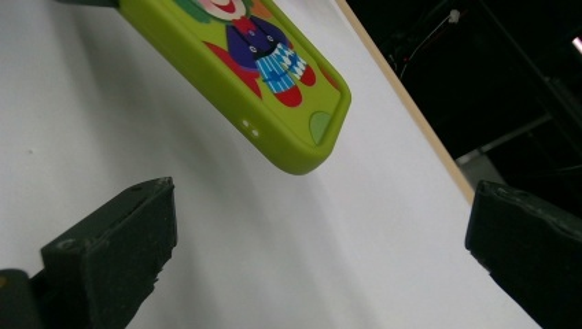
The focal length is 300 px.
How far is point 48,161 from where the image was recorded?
129mm

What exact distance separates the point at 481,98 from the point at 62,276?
141.0 cm

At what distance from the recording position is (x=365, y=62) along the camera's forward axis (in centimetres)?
37.9

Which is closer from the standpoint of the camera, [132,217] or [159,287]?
[132,217]

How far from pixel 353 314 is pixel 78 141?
17.6 cm

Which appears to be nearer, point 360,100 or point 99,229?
point 99,229

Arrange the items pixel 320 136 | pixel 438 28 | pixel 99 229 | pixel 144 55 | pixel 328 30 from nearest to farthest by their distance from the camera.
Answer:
1. pixel 99 229
2. pixel 320 136
3. pixel 144 55
4. pixel 328 30
5. pixel 438 28

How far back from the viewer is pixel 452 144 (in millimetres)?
1362

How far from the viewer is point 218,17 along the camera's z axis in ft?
0.373

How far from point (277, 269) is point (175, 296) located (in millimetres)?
56

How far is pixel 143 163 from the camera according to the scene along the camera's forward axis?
15.2cm

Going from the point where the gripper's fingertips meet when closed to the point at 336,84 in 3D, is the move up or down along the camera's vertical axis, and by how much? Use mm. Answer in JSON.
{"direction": "up", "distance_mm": 46}

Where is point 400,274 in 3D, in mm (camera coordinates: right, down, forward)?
(81, 82, 221)

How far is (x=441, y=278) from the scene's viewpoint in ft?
0.809

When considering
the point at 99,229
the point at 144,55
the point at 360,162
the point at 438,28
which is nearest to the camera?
the point at 99,229

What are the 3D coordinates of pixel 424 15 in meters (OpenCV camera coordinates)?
(0.583, -0.650, 1.293)

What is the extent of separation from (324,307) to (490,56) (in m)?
1.308

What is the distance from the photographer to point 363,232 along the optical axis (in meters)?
0.220

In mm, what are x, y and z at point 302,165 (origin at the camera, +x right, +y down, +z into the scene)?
(4, 0, 105)

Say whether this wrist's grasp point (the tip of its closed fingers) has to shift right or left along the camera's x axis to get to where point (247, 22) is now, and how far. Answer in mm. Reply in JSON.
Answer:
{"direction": "left", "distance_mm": 27}

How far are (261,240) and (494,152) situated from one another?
57.34 inches

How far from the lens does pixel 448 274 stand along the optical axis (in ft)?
0.838

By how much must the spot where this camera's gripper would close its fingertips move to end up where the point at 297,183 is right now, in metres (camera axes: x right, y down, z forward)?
(-0.005, 0.006, 0.095)

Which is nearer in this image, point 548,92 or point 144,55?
point 144,55

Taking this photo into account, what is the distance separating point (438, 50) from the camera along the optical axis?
1.305m

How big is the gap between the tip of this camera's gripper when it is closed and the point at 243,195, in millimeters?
75

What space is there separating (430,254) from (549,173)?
53.53 inches
